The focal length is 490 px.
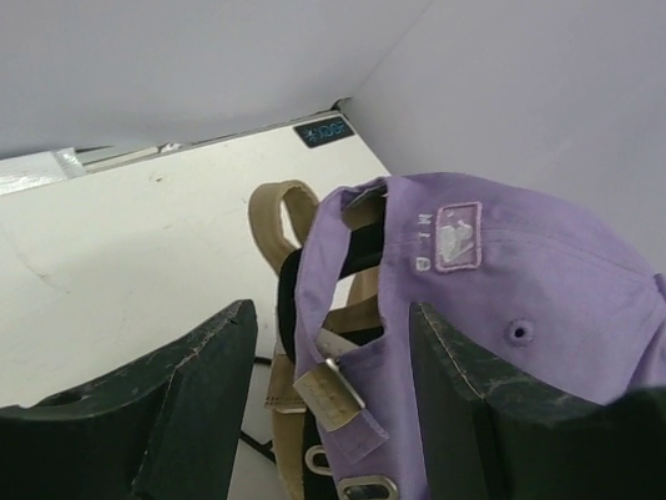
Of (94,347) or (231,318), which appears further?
(94,347)

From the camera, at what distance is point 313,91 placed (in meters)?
0.622

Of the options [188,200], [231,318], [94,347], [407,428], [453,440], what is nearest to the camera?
[453,440]

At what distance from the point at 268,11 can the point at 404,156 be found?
33.5 cm

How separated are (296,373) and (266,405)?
0.025 meters

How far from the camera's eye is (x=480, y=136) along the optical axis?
637 mm

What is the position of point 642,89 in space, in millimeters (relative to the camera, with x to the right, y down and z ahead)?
(338, -176, 520)

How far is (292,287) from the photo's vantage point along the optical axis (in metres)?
0.180

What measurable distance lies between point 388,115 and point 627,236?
1.151ft

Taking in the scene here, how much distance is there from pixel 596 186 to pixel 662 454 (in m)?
0.629

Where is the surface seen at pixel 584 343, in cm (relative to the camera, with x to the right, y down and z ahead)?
(8.1, 3.0, 15.3)

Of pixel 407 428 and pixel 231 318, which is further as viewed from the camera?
pixel 407 428

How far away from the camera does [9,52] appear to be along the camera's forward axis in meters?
0.296

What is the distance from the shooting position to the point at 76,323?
1.077 feet

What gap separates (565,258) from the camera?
6.52 inches

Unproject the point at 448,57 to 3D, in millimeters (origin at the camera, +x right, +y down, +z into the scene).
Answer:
(149, -248, 627)

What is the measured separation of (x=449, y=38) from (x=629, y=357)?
1.812 ft

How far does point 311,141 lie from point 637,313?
0.482 metres

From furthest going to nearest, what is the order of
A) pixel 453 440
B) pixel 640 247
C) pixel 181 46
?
pixel 640 247
pixel 181 46
pixel 453 440

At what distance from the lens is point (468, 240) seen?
0.565 feet

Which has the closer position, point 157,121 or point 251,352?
point 251,352

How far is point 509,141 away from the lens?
618mm

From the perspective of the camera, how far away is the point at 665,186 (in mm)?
538
